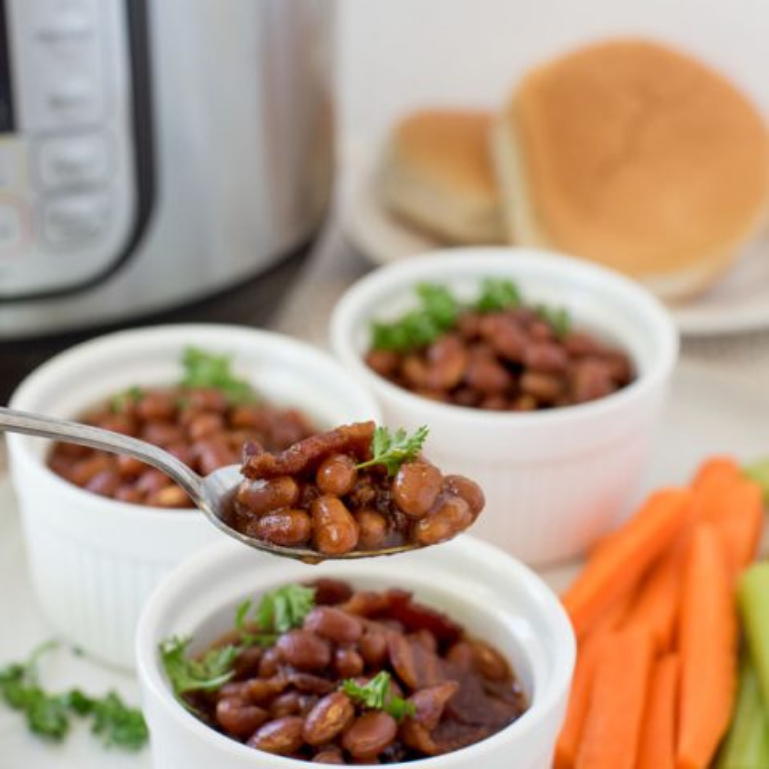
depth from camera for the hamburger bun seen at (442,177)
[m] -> 0.739 metres
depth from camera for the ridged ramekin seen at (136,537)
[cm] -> 54.6 centimetres
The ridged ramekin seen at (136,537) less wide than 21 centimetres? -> yes
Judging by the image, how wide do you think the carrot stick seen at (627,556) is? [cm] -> 1.2 centimetres
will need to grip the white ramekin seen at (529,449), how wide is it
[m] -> 0.087 metres
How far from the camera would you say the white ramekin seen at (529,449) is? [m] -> 0.591 metres
